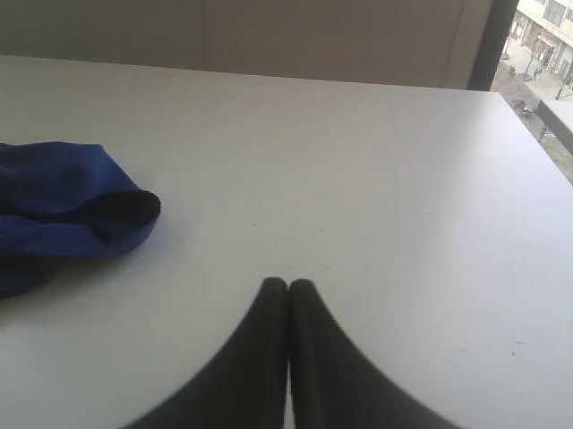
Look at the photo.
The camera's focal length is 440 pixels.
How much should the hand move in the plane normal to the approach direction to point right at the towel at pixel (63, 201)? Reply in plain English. The sideways and vertical offset from the gripper's axis to the towel at pixel (63, 201) is 191 millimeters to the left and 63 millimeters down.
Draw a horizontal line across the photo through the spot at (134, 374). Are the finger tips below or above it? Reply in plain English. The finger tips appear above the spot at (134, 374) in the photo.
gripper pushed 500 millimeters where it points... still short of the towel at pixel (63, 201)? no
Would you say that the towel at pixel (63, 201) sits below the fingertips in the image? No.
